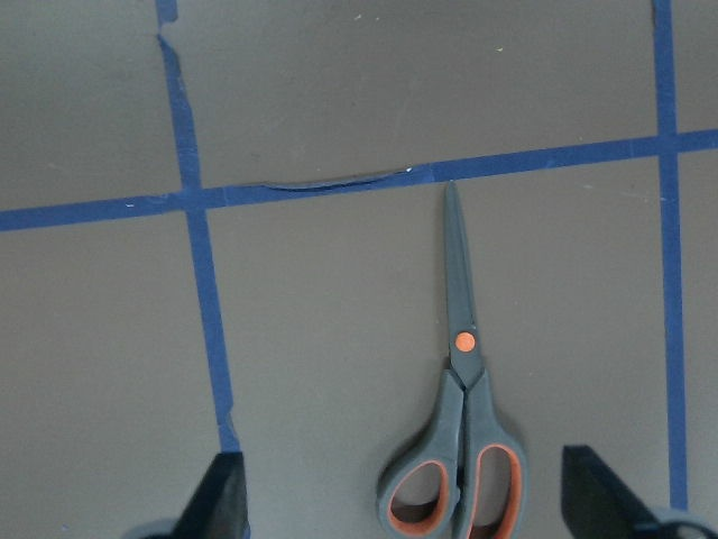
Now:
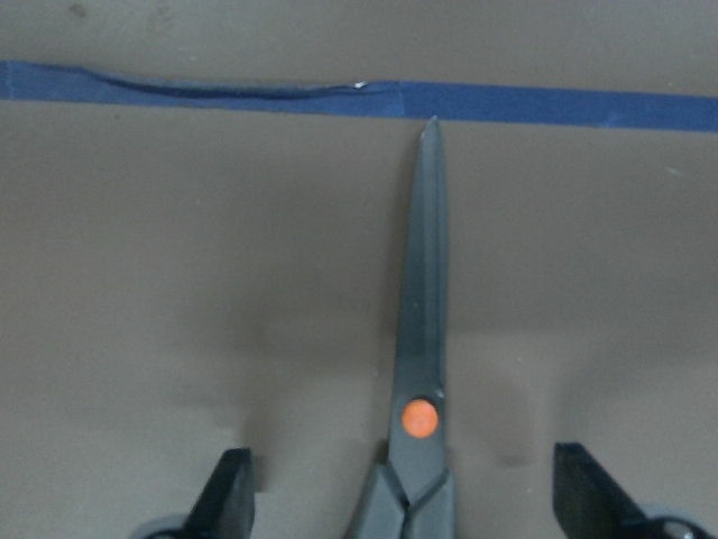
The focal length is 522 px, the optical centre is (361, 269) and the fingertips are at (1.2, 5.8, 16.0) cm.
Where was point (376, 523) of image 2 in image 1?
[449, 400]
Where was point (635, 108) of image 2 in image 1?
[562, 155]
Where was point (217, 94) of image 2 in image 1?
[334, 187]
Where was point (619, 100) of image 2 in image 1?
[553, 152]
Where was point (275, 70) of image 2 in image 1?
[363, 168]
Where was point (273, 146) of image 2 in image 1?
[366, 209]
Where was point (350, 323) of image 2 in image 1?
[419, 297]
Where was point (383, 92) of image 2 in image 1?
[421, 171]
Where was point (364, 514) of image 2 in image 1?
[442, 396]
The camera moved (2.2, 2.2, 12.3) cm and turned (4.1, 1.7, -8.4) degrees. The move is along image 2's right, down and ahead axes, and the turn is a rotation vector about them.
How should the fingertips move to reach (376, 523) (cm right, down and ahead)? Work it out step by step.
In image 1: (449, 400)
Lens distortion: small
With the camera's turn undone = (449, 400) rotated by (-4.1, -1.7, 8.4) degrees = (412, 450)
Shift in y = 450 - 523 = -73 px
Pixels from centre = 450 - 269 = 181 px
Depth = (focal length * move down - pixels from centre * move ahead) / shift = (522 * 2.2 - 181 * 12.3) / (-73) = (1148.4 - 2226.3) / (-73) = -1077.9 / (-73) = 14.8 cm
Right of the camera = (x - centre x) * depth / focal length = (376 - 361) * 14.8 / 522 = 0.4 cm
Down from the camera = (y - centre y) * depth / focal length = (523 - 269) * 14.8 / 522 = 7.2 cm
From the fingertips = (right, down, depth) - fingertips = (0.4, 7.2, 14.8) - (1.2, 5.8, 16.0) = (-0.8, 1.4, -1.2) cm
Between the fingers? maybe
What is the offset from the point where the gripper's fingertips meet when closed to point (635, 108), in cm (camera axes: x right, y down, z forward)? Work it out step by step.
In image 1: (562, 155)
Lens distortion: small
With the camera's turn undone = (562, 155) rotated by (-4.1, -1.7, 8.4) degrees = (554, 223)
Shift in y = 223 - 108 = 115 px
Pixels from centre = 223 - 269 = -46 px
Depth = (focal length * move down - pixels from centre * move ahead) / shift = (522 * 2.2 - (-46) * 12.3) / 115 = (1148.4 - (-565.8)) / 115 = 1714.2 / 115 = 14.9 cm
Right of the camera = (x - centre x) * depth / focal length = (635 - 361) * 14.9 / 522 = 7.8 cm
Down from the camera = (y - centre y) * depth / focal length = (108 - 269) * 14.9 / 522 = -4.6 cm
From the fingertips = (right, down, depth) - fingertips = (7.8, -4.6, 14.9) - (1.2, 5.8, 16.0) = (6.6, -10.4, -1.1) cm
Between the fingers? no
